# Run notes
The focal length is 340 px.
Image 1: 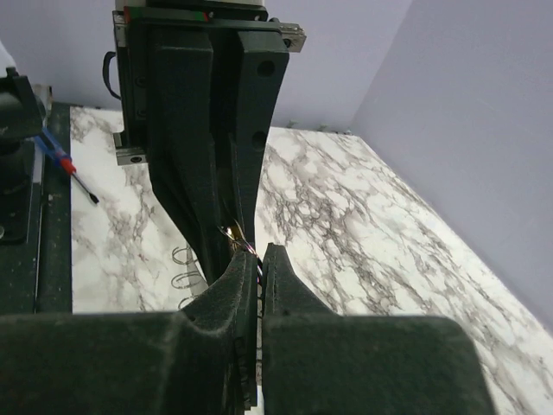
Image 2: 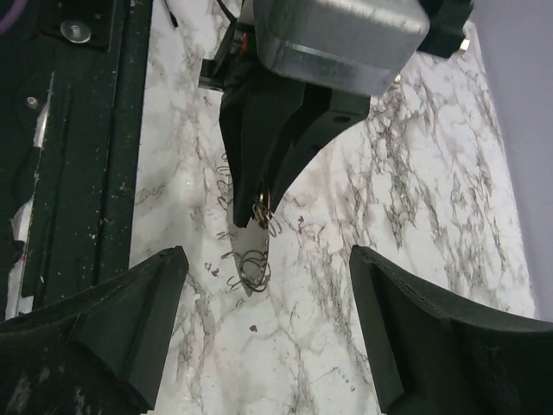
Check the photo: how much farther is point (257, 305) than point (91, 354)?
Around 326 millimetres, I think.

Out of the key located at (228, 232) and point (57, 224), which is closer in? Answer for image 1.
It looks like the key located at (228, 232) is nearer.

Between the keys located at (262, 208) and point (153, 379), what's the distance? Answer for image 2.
117 millimetres

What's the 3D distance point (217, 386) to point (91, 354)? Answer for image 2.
Approximately 327 millimetres.

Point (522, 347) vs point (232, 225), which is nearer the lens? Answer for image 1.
Pretty sure it's point (232, 225).

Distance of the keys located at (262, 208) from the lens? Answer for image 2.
Estimated at 209 millimetres.

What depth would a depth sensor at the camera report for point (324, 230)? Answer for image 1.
It's roughly 579 millimetres from the lens.

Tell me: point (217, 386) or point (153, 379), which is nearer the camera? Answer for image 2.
Pretty sure it's point (153, 379).

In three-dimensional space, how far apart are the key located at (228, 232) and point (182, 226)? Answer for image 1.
Around 36 millimetres, point to point.

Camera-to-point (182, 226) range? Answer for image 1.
Looks like 185 millimetres.

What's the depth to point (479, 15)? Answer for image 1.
Roughly 673 millimetres from the viewpoint.

